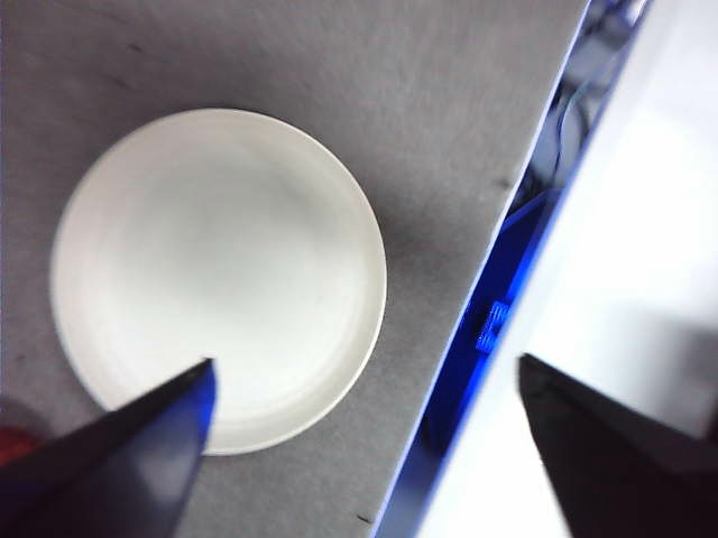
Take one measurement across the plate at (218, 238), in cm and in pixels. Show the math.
Physical span ≈ 20.0 cm
Opposite edges: (65, 208), (373, 343)
Span in pixels = √((373 - 65)² + (343 - 208)²) = 336 px
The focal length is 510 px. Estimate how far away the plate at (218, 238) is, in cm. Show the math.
Distance = focal length · physical span / span in pixels = 510 · 20.0 / 336 = 30.4 cm
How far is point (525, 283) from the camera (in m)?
0.30
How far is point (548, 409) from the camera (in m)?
0.11
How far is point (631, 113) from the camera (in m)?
0.29
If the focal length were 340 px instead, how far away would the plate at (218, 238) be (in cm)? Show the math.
Distance = focal length · physical span / span in pixels = 340 · 20.0 / 336 = 20.2 cm
